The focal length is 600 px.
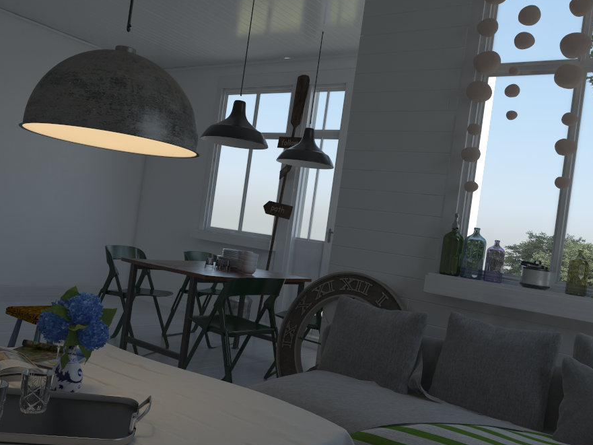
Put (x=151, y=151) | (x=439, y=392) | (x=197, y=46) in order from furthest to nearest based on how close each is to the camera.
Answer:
(x=197, y=46) → (x=439, y=392) → (x=151, y=151)

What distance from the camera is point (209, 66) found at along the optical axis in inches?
351

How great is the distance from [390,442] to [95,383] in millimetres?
1343

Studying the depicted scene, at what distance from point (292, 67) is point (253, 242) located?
2.39 meters

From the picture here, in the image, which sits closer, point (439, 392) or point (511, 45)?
point (439, 392)

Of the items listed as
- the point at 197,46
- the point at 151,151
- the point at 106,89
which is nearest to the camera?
the point at 106,89

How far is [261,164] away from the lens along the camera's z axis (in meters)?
8.25

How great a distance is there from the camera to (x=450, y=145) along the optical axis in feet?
13.5

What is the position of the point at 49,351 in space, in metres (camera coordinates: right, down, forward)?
(-1.04, 0.54, 2.50)

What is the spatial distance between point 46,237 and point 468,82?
6452 millimetres

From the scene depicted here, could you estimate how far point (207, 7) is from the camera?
21.4 ft

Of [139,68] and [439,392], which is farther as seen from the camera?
[439,392]

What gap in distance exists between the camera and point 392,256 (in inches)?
169

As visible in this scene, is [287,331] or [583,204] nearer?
[583,204]

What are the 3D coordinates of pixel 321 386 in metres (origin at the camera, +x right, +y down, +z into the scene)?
(0.14, 0.90, 3.27)

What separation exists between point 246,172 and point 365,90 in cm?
402

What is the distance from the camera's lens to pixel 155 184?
9403 millimetres

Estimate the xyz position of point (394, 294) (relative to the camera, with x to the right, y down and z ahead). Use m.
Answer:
(0.68, 0.50, 4.16)

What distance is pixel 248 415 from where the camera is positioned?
206 cm

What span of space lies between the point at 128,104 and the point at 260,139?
3.75 m

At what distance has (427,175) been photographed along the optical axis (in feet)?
13.8

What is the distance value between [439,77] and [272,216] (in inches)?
164

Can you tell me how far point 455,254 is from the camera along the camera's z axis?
22.7 feet
